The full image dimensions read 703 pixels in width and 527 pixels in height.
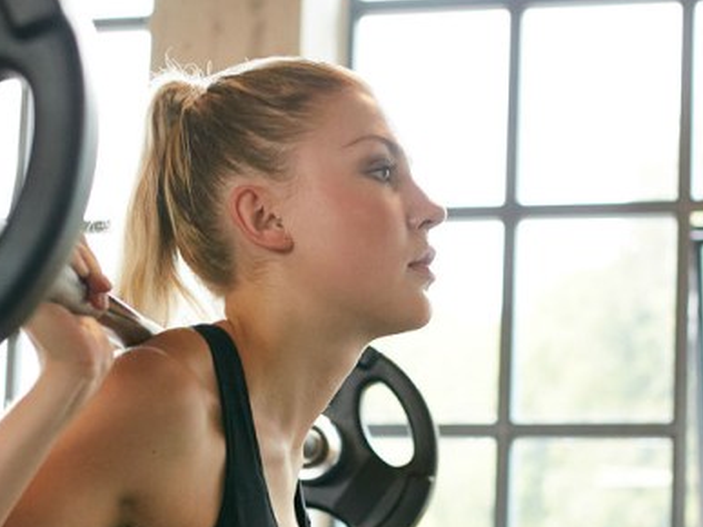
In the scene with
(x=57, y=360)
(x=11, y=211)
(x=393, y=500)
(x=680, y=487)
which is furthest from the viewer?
(x=680, y=487)

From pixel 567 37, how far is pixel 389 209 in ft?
11.9

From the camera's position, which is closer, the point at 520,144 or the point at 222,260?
the point at 222,260

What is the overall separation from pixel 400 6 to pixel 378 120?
3.60 metres

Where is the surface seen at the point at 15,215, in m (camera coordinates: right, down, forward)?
(-0.19, -0.03, 1.09)

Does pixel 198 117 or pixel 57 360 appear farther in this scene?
pixel 198 117

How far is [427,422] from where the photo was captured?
2808mm

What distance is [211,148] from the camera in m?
2.04

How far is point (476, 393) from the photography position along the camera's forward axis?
17.4 ft

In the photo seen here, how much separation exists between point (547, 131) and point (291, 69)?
3442 millimetres

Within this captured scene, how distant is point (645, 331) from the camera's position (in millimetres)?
5199

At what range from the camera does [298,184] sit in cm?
198

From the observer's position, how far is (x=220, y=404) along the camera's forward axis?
5.73ft

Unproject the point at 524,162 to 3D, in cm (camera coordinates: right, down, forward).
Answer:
(48, -28, 542)

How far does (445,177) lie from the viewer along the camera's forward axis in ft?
17.9

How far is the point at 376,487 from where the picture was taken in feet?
8.93

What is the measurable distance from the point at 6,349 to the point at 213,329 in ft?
12.6

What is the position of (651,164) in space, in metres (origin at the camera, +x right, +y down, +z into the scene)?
(0.82, -0.27, 5.33)

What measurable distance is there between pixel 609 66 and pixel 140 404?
3.98 metres

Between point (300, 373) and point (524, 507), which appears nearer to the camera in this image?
point (300, 373)

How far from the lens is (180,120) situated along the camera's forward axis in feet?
6.89

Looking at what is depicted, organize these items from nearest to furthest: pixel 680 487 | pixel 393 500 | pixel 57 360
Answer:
pixel 57 360 → pixel 393 500 → pixel 680 487

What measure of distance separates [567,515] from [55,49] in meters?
4.19
